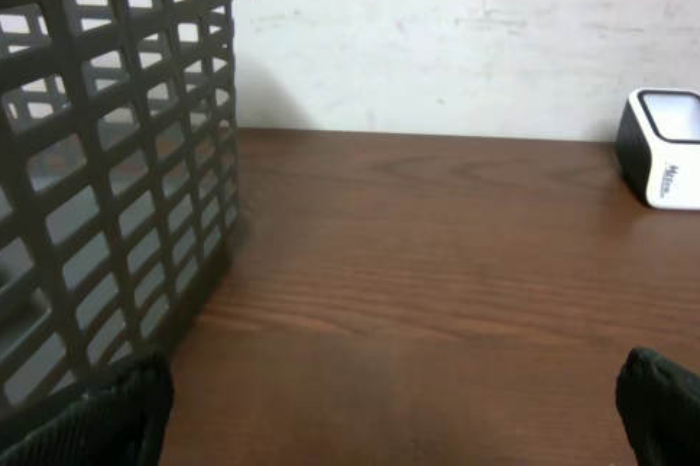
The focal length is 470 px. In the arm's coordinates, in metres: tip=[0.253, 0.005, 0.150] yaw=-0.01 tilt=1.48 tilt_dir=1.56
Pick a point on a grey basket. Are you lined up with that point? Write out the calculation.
Grey basket: at (86, 162)
Going straight down, the gripper lands: below the picture
Error right in the picture ~ -0.123 m
Error up in the picture ~ 0.105 m
Picture right, in the arm's axes = (cos(yaw), sin(yaw)) = (cos(-0.01), sin(-0.01)) = (1.000, -0.010)
Picture up, in the arm's axes = (-sin(yaw), cos(yaw)) = (0.010, 1.000)
Move = error right * picture right + error up * picture up = -0.123 * (1.000, -0.010) + 0.105 * (0.010, 1.000) = (-0.122, 0.106) m
New position = tip + move = (0.253, 0.005) + (-0.122, 0.106) = (0.131, 0.111) m
Length of the move = sqrt((-0.122)**2 + 0.106**2) = 0.162 m
Lined up (within 0.02 m)? 0.162 >= 0.02, so no
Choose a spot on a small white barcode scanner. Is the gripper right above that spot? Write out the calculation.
Small white barcode scanner: at (680, 148)
Going straight down, the gripper lands: below the picture
Error right in the picture ~ 0.275 m
Error up in the picture ~ 0.342 m
Picture right, in the arm's axes = (cos(yaw), sin(yaw)) = (cos(-0.01), sin(-0.01)) = (1.000, -0.010)
Picture up, in the arm's axes = (-sin(yaw), cos(yaw)) = (0.010, 1.000)
Move = error right * picture right + error up * picture up = 0.275 * (1.000, -0.010) + 0.342 * (0.010, 1.000) = (0.278, 0.339) m
New position = tip + move = (0.253, 0.005) + (0.278, 0.339) = (0.531, 0.344) m
Length of the move = sqrt(0.278**2 + 0.339**2) = 0.438 m
Lined up (within 0.02 m)? 0.438 >= 0.02, so no
